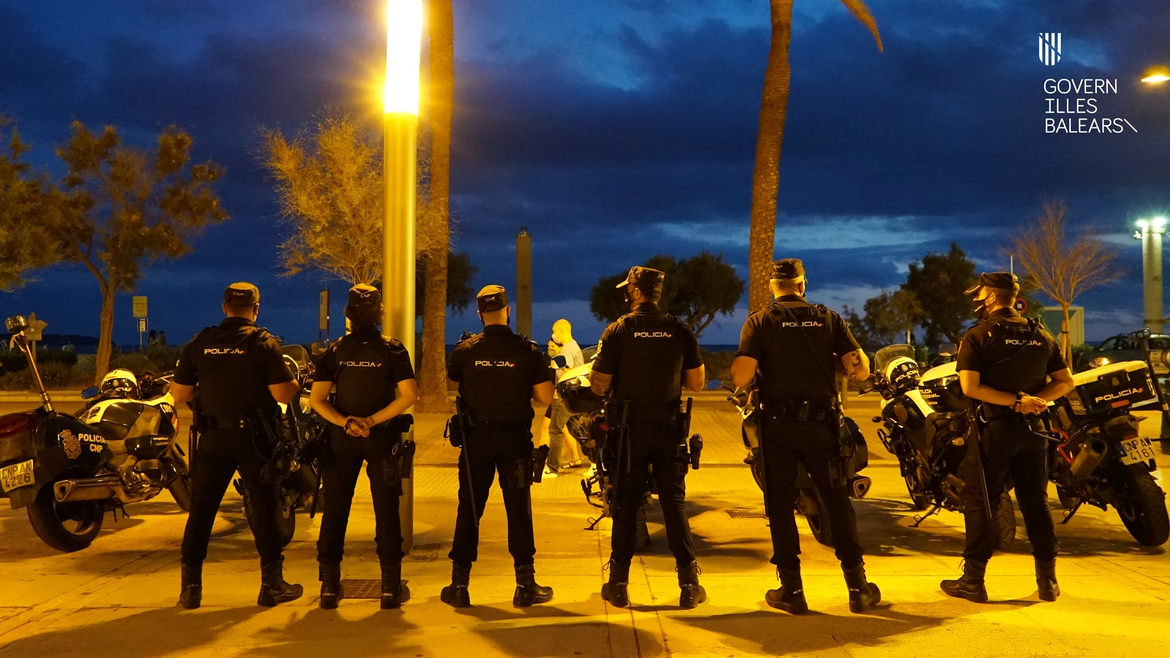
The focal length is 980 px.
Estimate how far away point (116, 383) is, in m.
8.406
